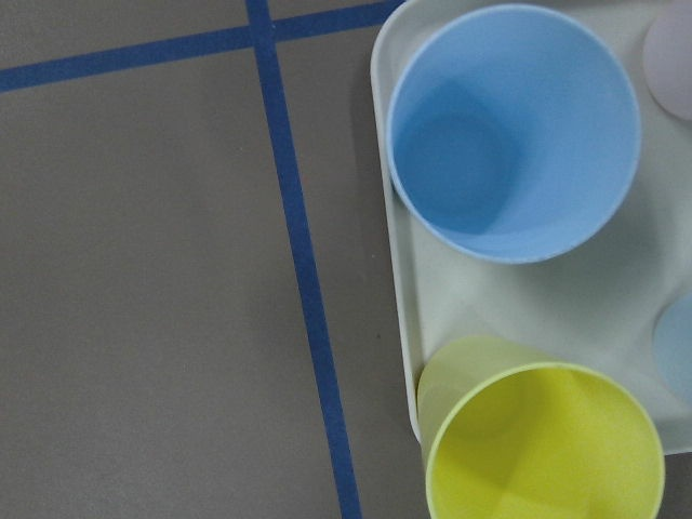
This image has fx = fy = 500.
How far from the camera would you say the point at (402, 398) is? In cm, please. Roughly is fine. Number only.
24
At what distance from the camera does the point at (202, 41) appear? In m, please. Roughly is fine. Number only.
0.23
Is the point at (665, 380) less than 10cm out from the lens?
nope
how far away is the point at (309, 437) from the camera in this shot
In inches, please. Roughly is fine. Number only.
9
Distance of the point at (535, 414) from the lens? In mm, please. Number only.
228
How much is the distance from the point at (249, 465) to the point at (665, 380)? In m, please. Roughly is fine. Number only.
0.20
